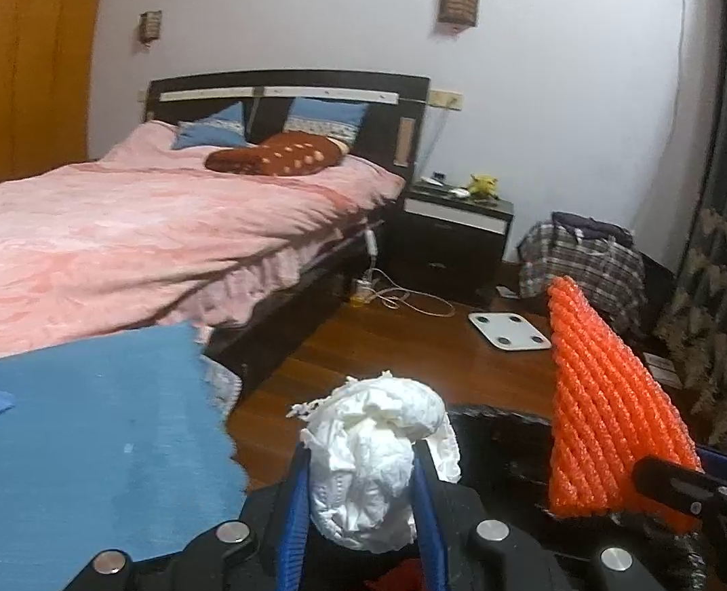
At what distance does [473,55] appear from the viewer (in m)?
1.834

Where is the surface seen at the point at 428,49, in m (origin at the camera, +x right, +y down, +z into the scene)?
(0.337, -1.297, 1.891)

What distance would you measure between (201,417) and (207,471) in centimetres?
7.0

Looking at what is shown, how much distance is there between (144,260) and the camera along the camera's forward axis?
727 mm

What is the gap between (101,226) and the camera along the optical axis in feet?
2.503

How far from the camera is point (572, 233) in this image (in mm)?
1722

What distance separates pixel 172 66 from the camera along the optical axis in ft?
7.785

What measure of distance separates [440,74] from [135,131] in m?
1.835

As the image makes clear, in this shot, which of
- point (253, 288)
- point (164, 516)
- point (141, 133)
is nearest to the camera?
point (164, 516)

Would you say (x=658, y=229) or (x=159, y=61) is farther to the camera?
(x=159, y=61)

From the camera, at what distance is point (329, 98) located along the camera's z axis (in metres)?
2.073

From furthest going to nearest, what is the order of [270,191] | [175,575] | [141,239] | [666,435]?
[270,191] → [141,239] → [666,435] → [175,575]

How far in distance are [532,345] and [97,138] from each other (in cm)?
349.2

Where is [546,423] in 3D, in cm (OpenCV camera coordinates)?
(17.9, 12.0, 36.3)

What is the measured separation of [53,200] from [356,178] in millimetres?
1176

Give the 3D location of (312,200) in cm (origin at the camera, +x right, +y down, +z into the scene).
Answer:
(-15.9, -30.5, 130.1)

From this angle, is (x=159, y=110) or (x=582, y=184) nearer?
(x=582, y=184)

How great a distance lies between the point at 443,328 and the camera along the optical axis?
165.2 cm

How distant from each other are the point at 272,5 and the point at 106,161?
1342mm

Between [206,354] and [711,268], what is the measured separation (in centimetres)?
188.3

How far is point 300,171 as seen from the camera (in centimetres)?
164.9

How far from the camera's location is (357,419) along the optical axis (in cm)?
10.9

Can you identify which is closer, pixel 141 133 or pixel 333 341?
pixel 333 341
